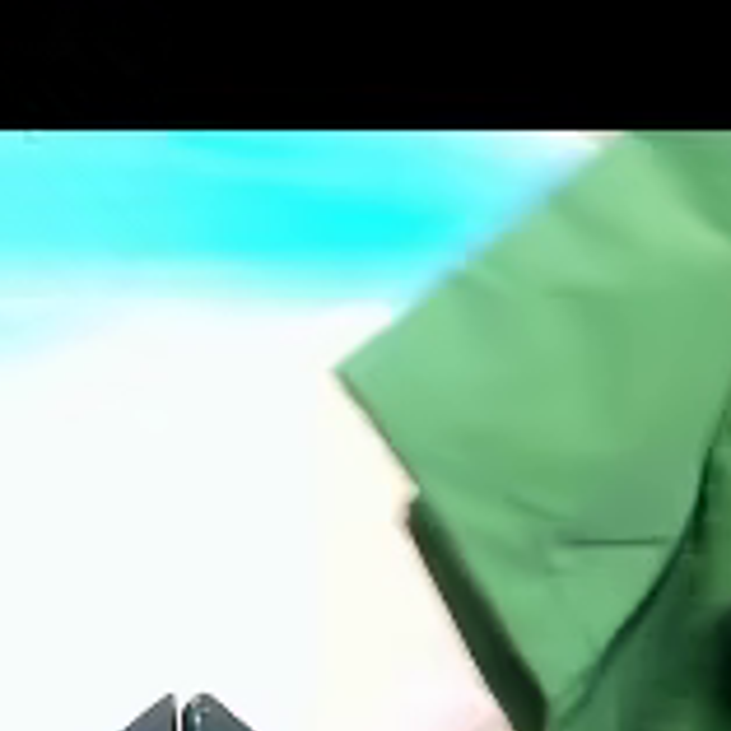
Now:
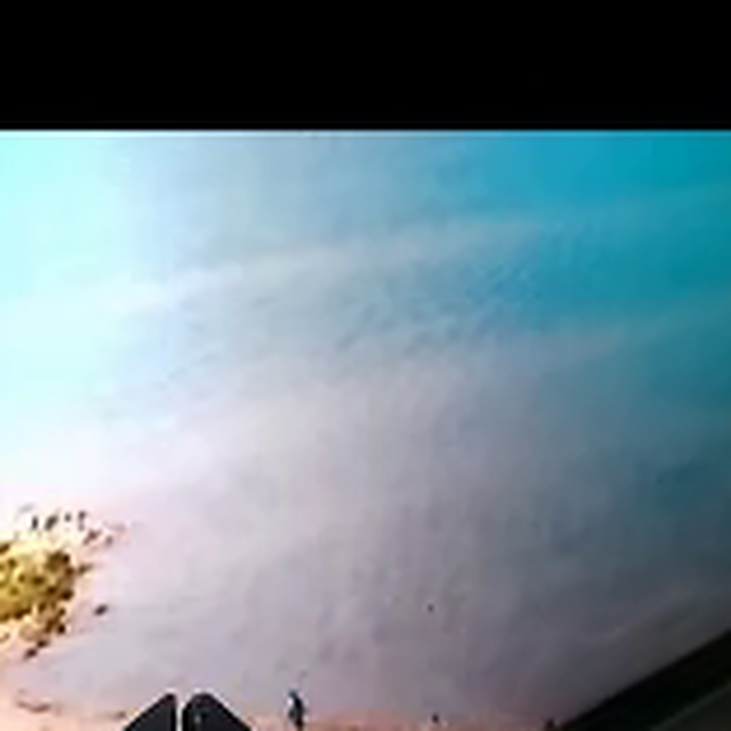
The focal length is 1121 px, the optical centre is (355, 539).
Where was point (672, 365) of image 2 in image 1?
out of view
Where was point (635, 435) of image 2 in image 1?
out of view
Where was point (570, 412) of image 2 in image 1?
out of view
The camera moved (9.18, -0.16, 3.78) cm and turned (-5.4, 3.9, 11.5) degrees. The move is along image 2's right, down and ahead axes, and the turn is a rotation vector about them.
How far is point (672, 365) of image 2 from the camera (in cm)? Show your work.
Same point in image 1: out of view, so can't triangulate
Estimated depth ≈ 34.7 cm
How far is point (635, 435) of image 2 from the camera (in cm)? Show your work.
Same point in image 1: out of view, so can't triangulate
Estimated depth ≈ 34.6 cm
